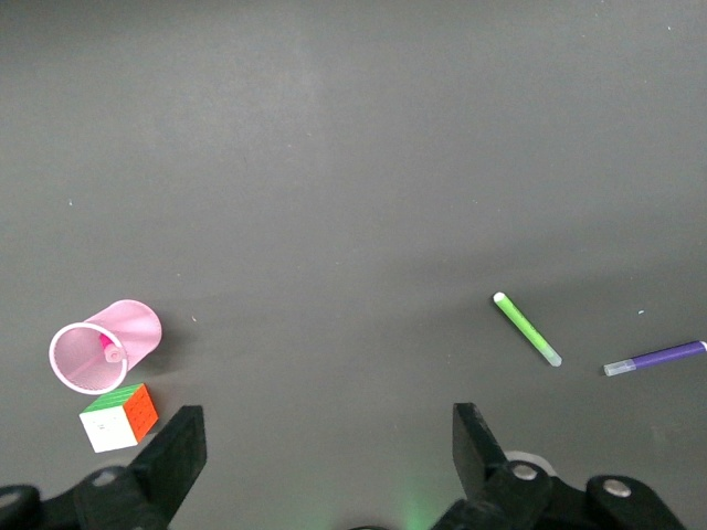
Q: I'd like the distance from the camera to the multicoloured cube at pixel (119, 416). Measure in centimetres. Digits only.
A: 55.0
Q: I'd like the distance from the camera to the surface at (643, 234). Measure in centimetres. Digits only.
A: 53.6
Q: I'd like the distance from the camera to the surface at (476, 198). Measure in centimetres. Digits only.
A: 53.0
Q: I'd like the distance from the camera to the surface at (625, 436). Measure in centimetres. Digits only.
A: 60.6
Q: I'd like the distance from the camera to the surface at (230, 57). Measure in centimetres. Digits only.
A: 49.7
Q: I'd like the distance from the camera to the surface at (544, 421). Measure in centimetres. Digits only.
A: 60.4
